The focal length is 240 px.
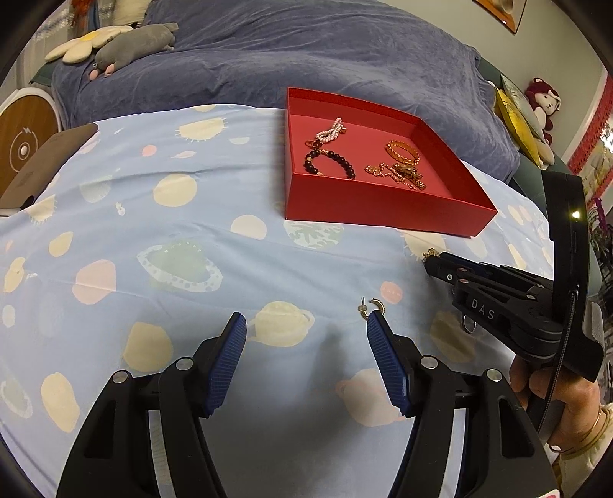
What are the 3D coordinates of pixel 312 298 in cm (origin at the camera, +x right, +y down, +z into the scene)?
(0.3, 2.8, 16.6)

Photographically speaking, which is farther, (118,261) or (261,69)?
(261,69)

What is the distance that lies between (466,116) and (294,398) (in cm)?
121.1

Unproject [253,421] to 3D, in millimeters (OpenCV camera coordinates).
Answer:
(-32, 95, 111)

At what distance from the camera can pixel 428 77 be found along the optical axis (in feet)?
2.725

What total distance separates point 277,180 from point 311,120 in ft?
0.578

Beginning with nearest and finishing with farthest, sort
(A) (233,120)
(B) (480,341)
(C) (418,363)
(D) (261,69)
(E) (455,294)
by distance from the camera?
(C) (418,363)
(E) (455,294)
(B) (480,341)
(A) (233,120)
(D) (261,69)

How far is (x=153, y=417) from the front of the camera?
0.093 metres

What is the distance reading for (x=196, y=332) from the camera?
0.133 meters

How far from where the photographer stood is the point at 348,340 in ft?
0.503

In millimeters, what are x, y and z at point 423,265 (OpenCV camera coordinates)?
(110, 7, 206)

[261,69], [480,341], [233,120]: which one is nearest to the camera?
[480,341]

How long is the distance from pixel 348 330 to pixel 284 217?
10.8 cm

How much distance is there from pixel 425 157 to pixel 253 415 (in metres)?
0.416

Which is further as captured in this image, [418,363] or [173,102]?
[173,102]

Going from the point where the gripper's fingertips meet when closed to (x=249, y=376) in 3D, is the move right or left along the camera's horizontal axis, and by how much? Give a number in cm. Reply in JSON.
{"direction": "left", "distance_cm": 3.4}

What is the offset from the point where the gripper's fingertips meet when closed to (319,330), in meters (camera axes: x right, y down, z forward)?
(0.008, 0.013, 0.023)

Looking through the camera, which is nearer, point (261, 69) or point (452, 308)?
point (452, 308)

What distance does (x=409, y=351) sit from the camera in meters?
0.083

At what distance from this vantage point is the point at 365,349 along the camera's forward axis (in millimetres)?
151

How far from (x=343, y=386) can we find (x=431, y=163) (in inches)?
13.87

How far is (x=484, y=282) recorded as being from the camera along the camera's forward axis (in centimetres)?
12.7

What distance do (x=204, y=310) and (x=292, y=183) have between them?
11.0 cm

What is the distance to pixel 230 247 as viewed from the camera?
0.572 feet

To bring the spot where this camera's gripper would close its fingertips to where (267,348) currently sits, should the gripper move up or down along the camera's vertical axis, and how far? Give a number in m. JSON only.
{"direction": "down", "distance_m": 0.022}

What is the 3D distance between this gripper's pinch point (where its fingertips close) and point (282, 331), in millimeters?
26

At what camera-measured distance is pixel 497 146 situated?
0.760 metres
